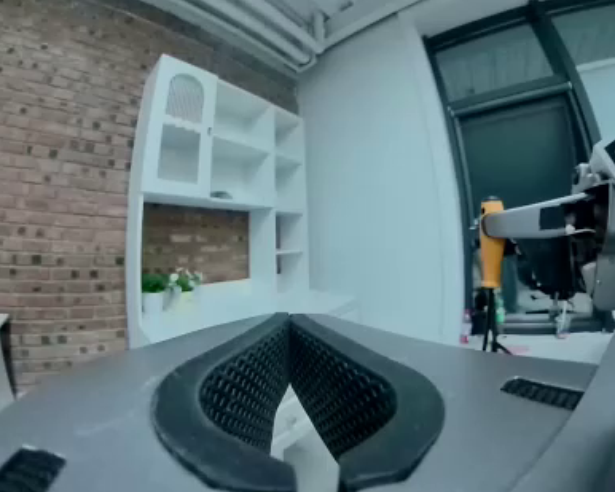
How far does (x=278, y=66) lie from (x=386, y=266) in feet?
6.147

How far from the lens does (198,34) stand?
3.744ft

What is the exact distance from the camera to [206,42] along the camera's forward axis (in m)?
1.198

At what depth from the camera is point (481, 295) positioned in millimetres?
1344

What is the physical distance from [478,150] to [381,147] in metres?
0.666

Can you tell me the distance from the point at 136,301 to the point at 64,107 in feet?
3.145

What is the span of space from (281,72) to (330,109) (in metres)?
0.627

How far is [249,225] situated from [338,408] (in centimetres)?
144.3

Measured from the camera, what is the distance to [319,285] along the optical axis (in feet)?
6.018

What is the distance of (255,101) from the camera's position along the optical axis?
121.8 cm

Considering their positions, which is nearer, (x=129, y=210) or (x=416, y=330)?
(x=129, y=210)

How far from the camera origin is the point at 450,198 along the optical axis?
128.7 cm

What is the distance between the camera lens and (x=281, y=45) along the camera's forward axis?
1.396 metres

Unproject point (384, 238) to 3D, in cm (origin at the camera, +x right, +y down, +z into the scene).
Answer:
(49.4, -4.3, 153.4)

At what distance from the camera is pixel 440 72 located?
1.473m

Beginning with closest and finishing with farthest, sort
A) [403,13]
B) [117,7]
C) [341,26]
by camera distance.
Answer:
[117,7] < [403,13] < [341,26]

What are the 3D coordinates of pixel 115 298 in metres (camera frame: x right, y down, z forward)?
(-0.890, 0.288, 0.956)

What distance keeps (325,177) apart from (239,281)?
97.4cm

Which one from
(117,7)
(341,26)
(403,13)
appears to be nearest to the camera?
(117,7)

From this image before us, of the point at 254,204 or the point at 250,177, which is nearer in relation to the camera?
the point at 254,204

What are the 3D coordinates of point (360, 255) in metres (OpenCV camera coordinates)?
(0.358, 0.068, 1.634)

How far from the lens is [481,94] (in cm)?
124.0

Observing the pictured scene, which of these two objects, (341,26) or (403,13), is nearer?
(403,13)
